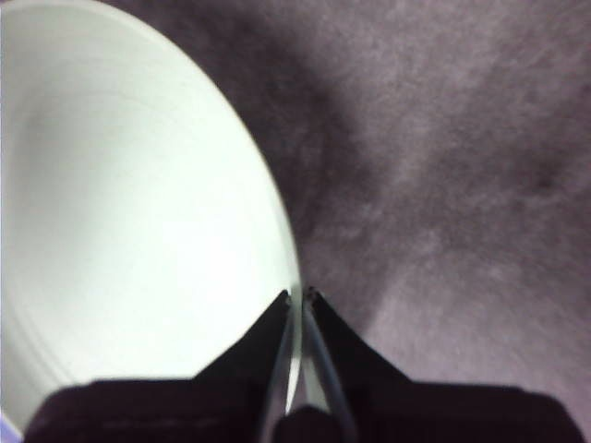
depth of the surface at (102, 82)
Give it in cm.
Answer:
About 15.8 centimeters from the camera.
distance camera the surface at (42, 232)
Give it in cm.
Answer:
Maybe 19.6 centimeters.
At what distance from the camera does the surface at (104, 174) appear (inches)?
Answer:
6.9 inches from the camera.
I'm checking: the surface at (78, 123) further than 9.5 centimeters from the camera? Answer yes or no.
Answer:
Yes
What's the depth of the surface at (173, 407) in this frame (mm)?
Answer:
Estimated at 54 millimeters.
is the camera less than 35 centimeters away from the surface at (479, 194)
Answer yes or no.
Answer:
Yes
